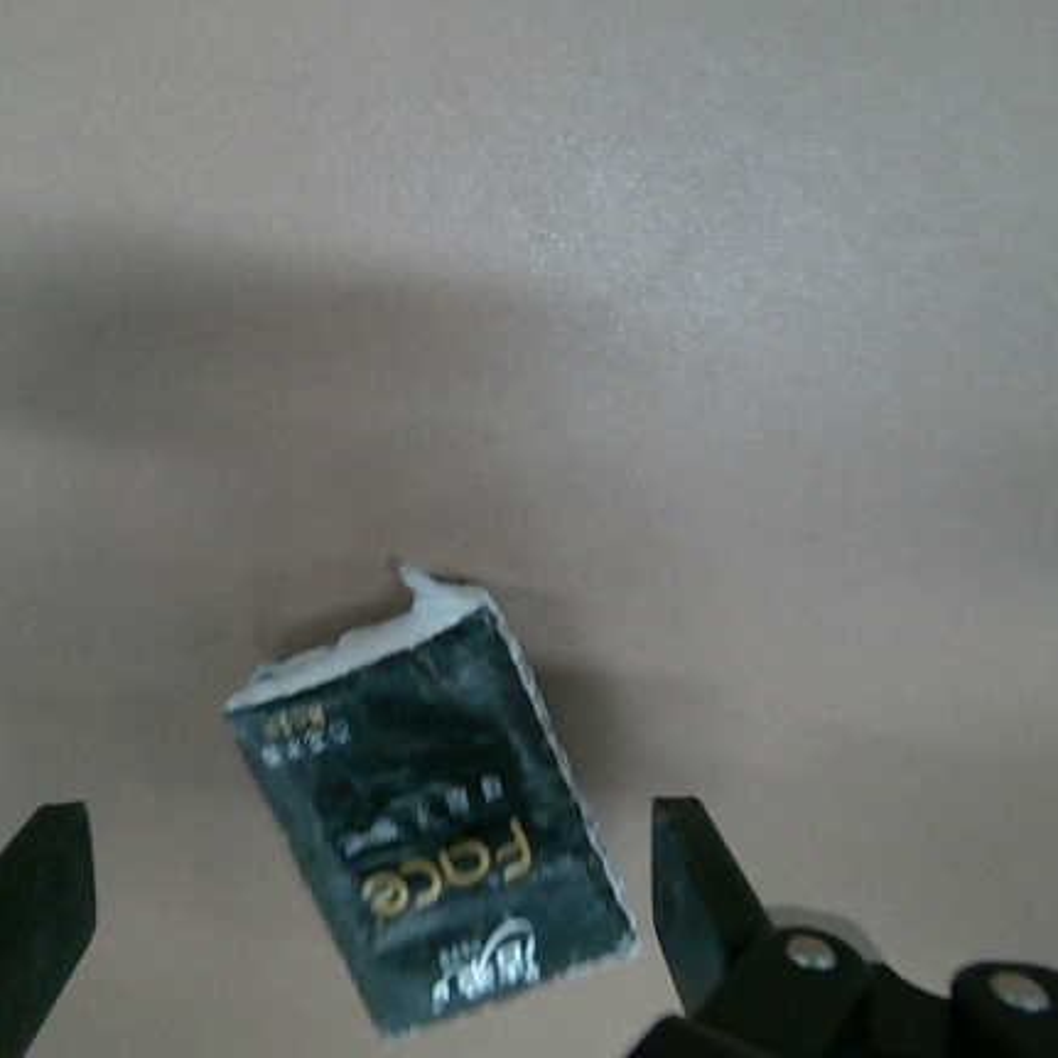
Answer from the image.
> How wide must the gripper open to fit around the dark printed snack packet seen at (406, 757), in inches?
Roughly 1.9 inches
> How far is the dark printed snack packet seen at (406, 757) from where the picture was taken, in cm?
Roughly 16.1 centimeters
